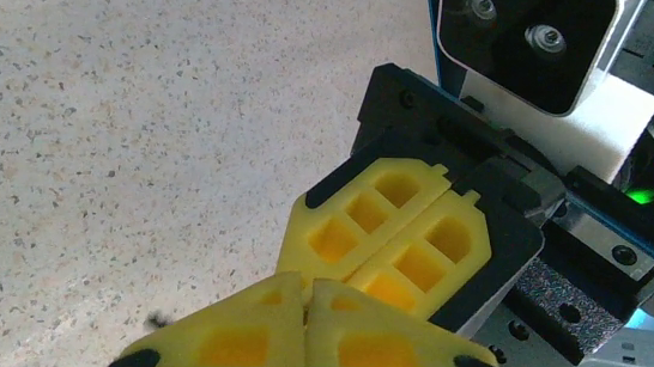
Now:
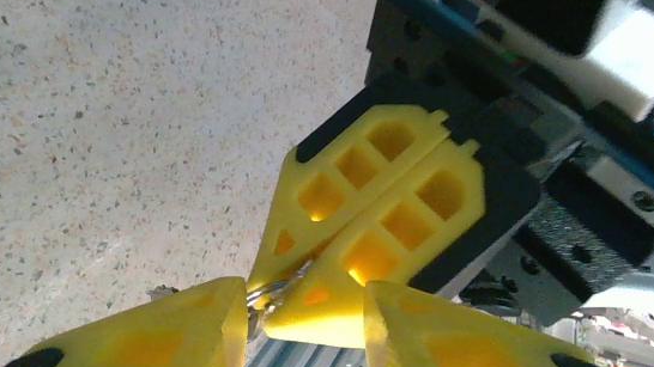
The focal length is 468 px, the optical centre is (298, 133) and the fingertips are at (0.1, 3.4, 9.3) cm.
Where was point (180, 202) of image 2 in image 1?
[190, 262]
